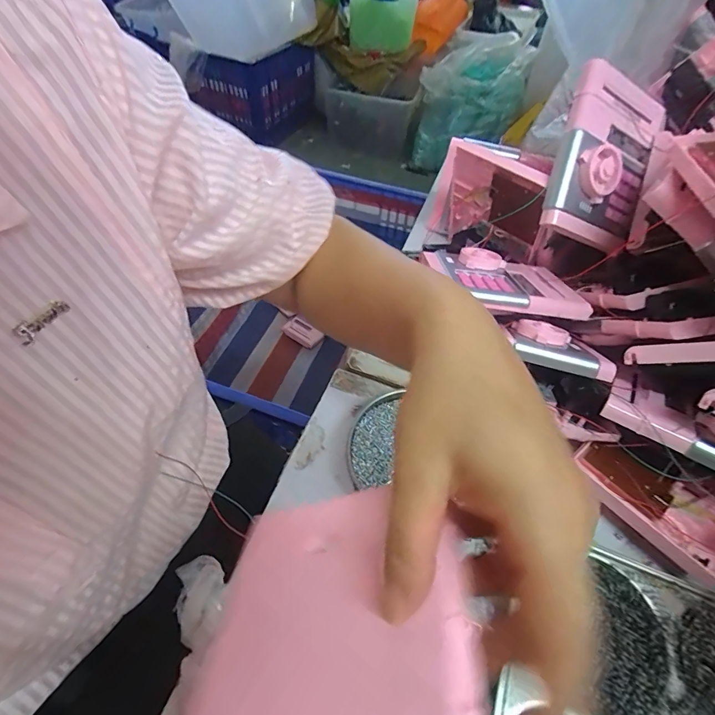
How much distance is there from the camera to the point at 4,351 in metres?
0.191

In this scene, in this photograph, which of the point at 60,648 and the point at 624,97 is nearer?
the point at 60,648

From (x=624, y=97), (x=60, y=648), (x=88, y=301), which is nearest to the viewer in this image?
(x=88, y=301)

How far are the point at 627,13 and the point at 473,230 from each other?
0.264 metres

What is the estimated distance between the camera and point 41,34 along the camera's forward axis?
0.170m

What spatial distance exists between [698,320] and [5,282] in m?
0.499

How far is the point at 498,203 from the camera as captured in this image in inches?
18.88

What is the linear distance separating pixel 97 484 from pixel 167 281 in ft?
0.418

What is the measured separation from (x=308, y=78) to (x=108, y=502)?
2.365 metres

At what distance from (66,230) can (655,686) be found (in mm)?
447

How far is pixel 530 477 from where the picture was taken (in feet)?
0.433

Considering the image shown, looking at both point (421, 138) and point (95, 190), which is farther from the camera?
point (421, 138)

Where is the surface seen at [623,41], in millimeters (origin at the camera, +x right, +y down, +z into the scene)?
(297, -352, 432)

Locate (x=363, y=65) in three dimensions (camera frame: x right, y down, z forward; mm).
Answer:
(32, -1482, 1960)

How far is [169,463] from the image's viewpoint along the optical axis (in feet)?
1.000

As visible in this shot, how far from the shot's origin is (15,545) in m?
0.198

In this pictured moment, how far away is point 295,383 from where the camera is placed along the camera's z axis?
1.272m

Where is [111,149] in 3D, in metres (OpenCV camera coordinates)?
(-0.123, -0.104, 0.193)

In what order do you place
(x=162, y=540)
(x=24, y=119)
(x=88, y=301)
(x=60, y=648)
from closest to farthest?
(x=24, y=119) → (x=88, y=301) → (x=60, y=648) → (x=162, y=540)

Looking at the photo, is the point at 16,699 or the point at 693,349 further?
the point at 693,349

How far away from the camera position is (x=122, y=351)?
0.225 metres

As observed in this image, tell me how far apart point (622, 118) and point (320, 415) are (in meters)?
0.450

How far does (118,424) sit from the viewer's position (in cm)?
23.2
